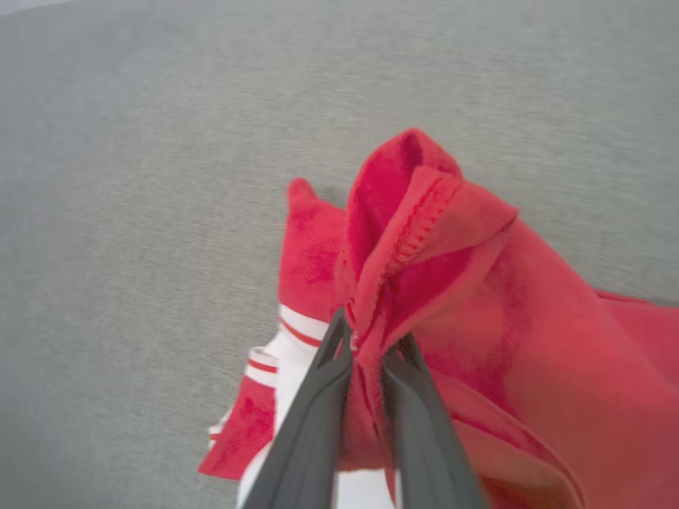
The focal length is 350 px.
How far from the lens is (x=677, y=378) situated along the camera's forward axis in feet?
0.45

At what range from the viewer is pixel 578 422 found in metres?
0.13

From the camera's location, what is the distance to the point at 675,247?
16.1cm

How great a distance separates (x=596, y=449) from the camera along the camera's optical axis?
12.8cm

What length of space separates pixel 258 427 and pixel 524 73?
10.54 inches

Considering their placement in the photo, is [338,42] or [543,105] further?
[338,42]

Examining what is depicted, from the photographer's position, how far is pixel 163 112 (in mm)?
290

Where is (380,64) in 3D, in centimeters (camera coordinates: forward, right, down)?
(25.1, 3.0, -13.9)

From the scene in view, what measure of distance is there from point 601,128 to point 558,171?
0.136 ft

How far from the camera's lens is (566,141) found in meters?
0.19

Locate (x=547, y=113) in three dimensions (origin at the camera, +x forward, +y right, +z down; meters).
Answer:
(0.204, 0.129, -0.088)

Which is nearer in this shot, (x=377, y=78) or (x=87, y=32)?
(x=377, y=78)

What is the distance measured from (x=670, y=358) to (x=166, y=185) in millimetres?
315

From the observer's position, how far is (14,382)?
0.852 feet

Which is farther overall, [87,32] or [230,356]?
[87,32]

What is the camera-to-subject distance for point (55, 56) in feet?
1.27

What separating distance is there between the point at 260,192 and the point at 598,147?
210mm
